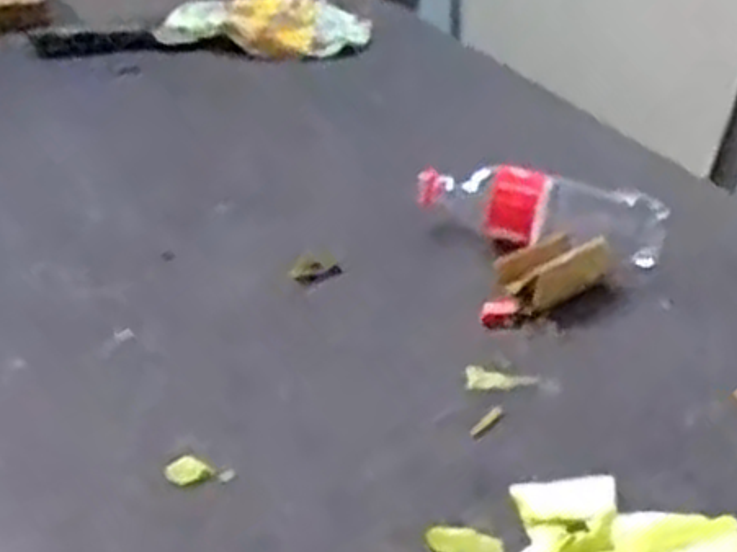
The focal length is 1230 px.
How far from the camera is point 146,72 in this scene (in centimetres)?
121.9

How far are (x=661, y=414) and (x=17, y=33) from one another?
0.768 meters

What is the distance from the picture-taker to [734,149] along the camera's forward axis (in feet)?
5.897

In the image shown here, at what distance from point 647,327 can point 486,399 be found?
15.7 centimetres

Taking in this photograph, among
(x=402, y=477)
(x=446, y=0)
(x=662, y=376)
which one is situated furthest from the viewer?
(x=446, y=0)

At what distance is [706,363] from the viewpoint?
816 mm

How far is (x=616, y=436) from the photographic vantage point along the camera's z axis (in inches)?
28.99

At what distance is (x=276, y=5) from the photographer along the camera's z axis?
1.372 meters

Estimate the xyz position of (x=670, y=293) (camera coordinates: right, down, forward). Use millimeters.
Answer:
(218, 13, 903)

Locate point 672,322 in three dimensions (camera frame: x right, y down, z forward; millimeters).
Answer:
(211, 33, 864)

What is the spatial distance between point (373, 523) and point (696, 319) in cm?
33.8

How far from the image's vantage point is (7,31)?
1.227 meters

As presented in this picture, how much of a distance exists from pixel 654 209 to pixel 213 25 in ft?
1.923

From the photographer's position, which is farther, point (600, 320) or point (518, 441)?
point (600, 320)

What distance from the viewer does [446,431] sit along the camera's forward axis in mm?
735

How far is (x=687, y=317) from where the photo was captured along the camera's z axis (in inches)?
34.31

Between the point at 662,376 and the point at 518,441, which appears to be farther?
the point at 662,376

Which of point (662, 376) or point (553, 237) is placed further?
point (553, 237)

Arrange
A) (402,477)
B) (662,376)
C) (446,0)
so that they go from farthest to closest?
(446,0)
(662,376)
(402,477)

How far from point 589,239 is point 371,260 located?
0.163 metres

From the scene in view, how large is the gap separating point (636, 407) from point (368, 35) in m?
0.685

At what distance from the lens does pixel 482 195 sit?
3.111ft

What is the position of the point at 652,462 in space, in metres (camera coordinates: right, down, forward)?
(0.166, 0.109, 0.719)
